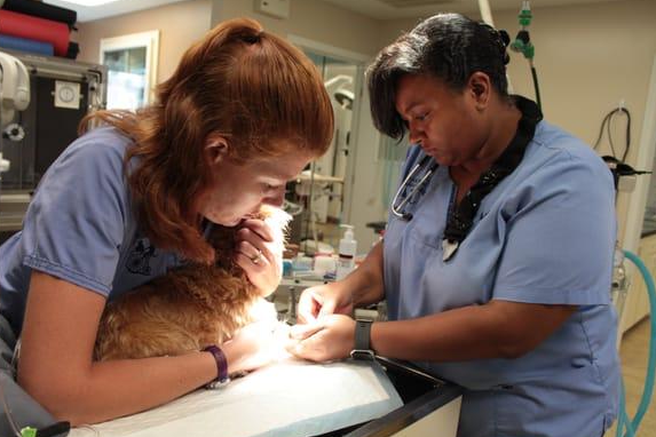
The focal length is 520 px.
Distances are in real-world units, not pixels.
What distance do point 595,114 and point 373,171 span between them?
79.3 inches

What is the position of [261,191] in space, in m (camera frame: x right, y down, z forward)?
(-0.11, -0.05, 0.89)

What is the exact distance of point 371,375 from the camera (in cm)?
104

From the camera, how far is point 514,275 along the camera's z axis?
0.94 metres

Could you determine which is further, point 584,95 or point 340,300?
point 584,95

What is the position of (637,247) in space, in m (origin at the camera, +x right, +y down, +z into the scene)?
(2.26, 0.21, 3.81)

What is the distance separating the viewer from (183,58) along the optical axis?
83cm

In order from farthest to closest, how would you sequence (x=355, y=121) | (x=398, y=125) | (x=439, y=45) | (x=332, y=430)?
(x=355, y=121) > (x=398, y=125) > (x=439, y=45) > (x=332, y=430)

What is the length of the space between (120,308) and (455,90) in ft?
2.50

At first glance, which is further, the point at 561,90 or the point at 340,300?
the point at 561,90

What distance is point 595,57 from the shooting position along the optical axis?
375 cm

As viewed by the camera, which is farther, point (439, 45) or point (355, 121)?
point (355, 121)

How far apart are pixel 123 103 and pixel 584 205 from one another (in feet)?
20.5

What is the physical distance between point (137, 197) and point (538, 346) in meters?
0.79

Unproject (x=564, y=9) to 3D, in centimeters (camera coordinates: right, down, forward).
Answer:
(176, -155, 387)

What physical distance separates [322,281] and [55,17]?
1576mm

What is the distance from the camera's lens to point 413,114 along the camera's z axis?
3.74ft

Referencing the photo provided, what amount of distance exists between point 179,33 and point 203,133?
5.18 metres

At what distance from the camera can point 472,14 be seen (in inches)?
173

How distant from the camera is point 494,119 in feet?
3.61

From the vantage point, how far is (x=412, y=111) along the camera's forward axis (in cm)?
113

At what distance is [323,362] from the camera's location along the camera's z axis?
1066 mm

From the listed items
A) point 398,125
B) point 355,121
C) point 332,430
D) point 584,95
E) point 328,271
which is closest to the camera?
point 332,430
